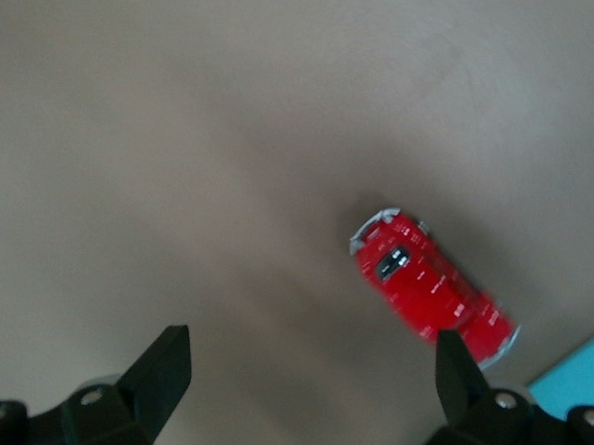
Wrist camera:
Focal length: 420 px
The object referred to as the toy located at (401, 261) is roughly 4.2 in long.
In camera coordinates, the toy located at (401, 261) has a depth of 9.0 in.
